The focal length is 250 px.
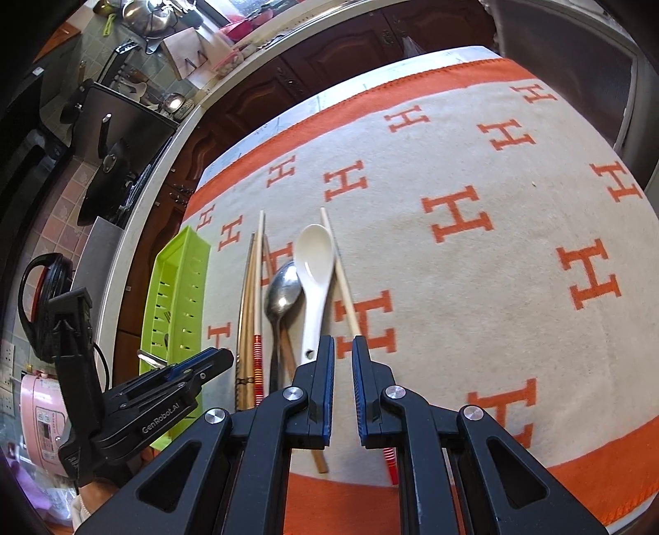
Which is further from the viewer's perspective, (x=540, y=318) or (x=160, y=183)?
(x=160, y=183)

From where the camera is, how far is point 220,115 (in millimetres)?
729

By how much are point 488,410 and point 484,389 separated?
14 millimetres

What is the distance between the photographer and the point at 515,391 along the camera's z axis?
0.12 m

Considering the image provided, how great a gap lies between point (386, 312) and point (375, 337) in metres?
0.02

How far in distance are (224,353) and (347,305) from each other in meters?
0.12

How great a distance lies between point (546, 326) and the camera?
4.64 inches

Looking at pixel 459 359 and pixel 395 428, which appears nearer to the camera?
pixel 395 428

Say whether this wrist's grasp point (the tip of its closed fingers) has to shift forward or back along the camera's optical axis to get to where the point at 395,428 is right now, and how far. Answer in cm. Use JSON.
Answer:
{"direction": "back", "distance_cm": 6.1}

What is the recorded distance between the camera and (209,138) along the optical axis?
2.345ft

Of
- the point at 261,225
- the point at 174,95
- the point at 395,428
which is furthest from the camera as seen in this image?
the point at 174,95

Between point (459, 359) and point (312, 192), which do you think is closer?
point (459, 359)

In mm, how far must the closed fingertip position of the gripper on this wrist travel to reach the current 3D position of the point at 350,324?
56

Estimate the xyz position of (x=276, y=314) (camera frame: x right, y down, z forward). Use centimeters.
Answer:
(-5.5, 2.8, 21.0)

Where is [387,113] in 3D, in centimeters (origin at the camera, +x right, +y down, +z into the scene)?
(5.7, -20.8, 25.6)

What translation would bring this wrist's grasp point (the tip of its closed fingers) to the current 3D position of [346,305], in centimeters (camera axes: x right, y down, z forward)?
(0.3, -1.9, 6.0)

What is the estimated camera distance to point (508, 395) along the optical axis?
0.12 meters

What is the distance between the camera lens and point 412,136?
22.4cm

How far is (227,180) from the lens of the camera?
39.4 centimetres

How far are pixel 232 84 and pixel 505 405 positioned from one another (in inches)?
40.71

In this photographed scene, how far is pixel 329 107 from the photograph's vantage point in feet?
1.07

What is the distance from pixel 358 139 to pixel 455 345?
24.3 cm

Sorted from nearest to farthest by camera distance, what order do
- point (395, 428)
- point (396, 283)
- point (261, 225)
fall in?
point (395, 428), point (396, 283), point (261, 225)

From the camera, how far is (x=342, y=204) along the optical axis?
23.4cm

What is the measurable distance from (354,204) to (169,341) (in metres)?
0.24

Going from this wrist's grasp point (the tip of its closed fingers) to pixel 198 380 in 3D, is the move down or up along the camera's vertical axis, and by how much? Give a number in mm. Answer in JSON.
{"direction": "down", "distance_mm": 35}

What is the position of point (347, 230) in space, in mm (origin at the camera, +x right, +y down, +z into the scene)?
(6, -46, 219)
